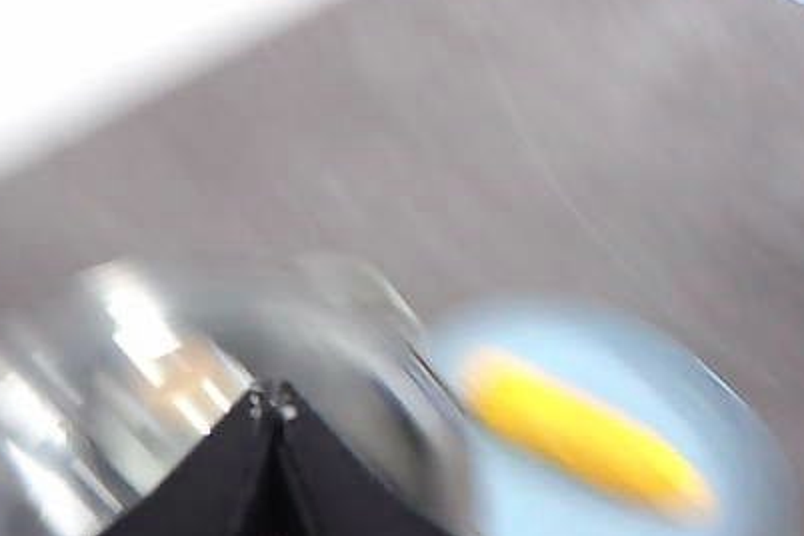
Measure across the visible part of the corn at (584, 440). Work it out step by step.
Actual size ≈ 4.4 cm
Endpoints: (569, 470), (604, 405)
Size in pixels = √((604 - 569)² + (470 - 405)²) = 74 px
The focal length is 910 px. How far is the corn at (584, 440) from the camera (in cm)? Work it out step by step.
Depth = focal length · actual size / size in pixels = 910 · 4.4 / 74 = 54.1 cm
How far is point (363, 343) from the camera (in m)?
0.462
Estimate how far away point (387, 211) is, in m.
0.737
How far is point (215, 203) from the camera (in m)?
0.765
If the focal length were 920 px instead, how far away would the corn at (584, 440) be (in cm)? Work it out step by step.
Depth = focal length · actual size / size in pixels = 920 · 4.4 / 74 = 54.7 cm
